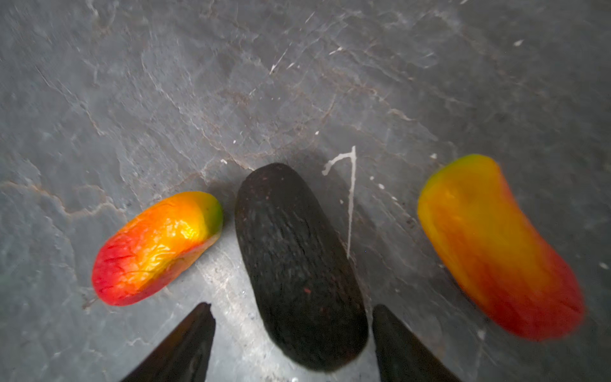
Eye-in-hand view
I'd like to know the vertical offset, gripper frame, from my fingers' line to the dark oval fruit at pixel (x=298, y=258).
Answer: up 1.1 in
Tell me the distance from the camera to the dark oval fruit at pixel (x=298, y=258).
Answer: 3.3 in
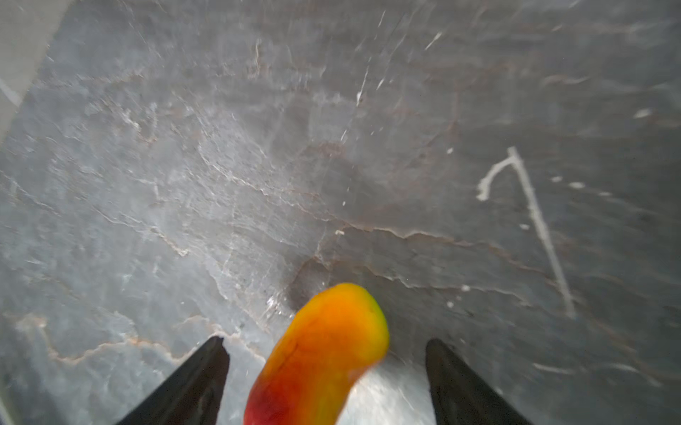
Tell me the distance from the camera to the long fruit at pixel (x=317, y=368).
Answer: 3.2 in
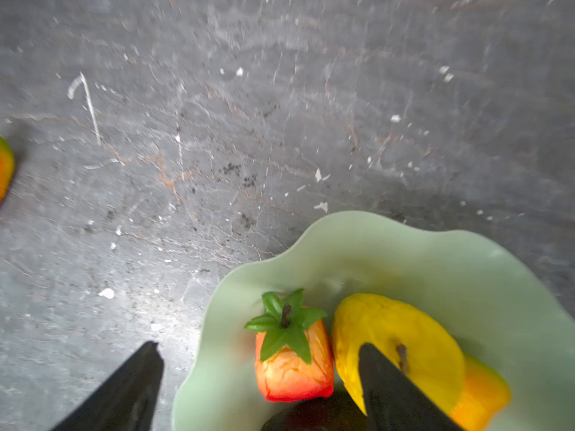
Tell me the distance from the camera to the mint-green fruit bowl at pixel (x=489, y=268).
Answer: 5.1 in
